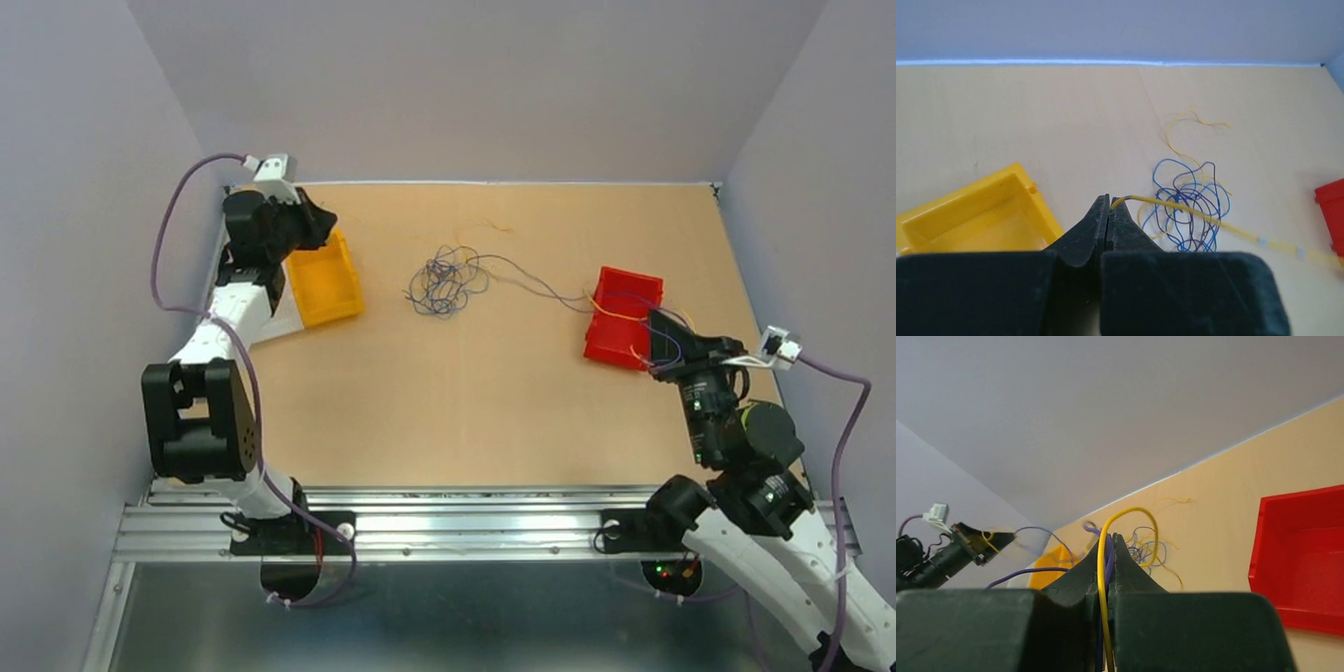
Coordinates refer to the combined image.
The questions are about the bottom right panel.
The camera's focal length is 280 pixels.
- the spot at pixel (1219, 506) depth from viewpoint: 58.4cm
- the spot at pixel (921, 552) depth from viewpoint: 52.8cm
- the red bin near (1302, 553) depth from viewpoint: 40.2cm
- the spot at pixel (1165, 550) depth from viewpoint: 60.1cm
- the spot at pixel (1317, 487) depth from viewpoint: 46.1cm
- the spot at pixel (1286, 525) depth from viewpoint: 42.4cm
